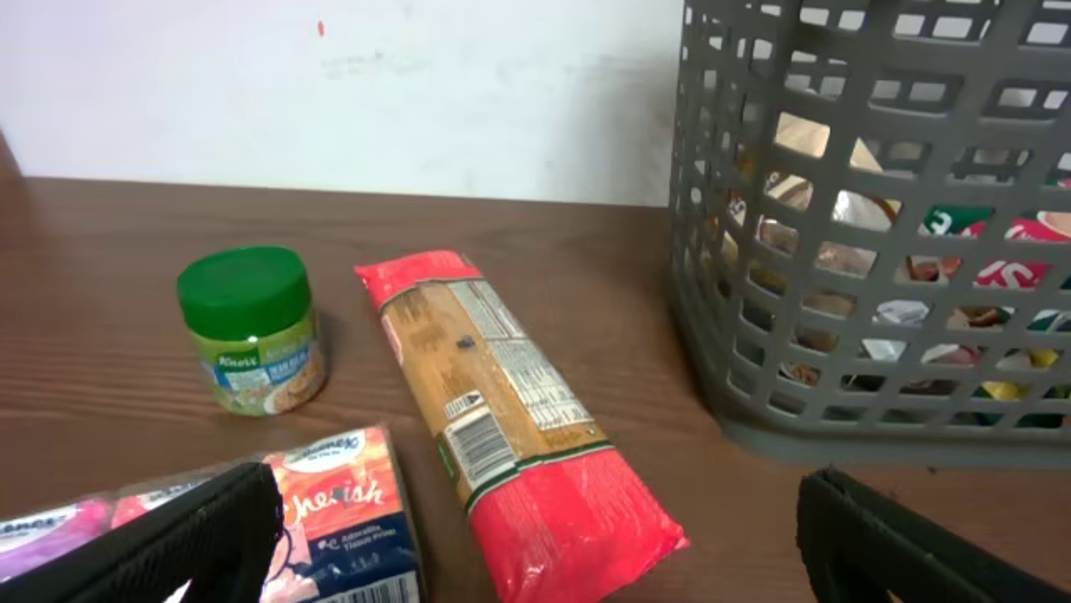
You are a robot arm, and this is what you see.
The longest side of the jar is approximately 9.9 cm.
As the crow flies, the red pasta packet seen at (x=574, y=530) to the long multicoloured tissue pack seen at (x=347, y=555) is 9.5 cm.
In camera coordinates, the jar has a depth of 29.0 cm.
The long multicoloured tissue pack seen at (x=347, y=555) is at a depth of 20.1 cm.
